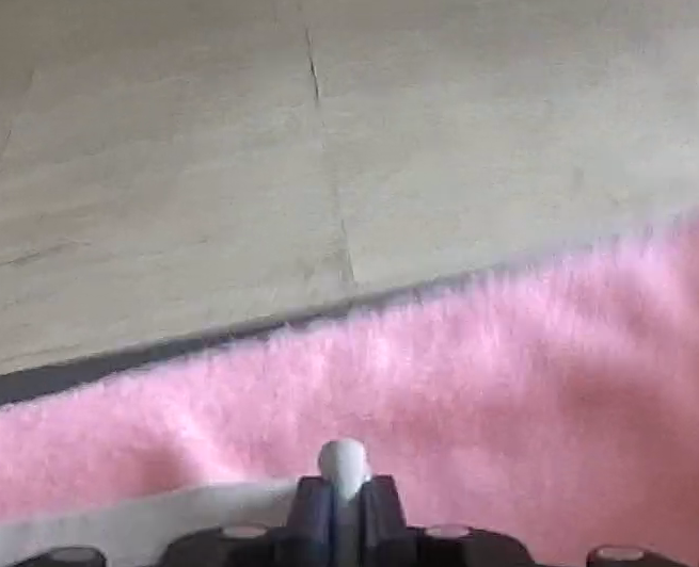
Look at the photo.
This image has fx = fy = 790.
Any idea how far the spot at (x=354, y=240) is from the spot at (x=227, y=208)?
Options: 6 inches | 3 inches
6 inches
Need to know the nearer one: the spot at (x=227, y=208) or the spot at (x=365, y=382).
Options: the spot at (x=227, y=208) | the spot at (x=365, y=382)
the spot at (x=365, y=382)
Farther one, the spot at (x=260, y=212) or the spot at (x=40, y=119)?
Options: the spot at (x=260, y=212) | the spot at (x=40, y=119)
the spot at (x=40, y=119)
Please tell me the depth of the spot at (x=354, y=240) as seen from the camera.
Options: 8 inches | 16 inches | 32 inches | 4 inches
32 inches
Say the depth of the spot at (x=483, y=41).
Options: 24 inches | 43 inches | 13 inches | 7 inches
43 inches
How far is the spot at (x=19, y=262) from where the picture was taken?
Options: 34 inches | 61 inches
34 inches
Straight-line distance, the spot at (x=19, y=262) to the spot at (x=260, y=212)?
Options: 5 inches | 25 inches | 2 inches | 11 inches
11 inches
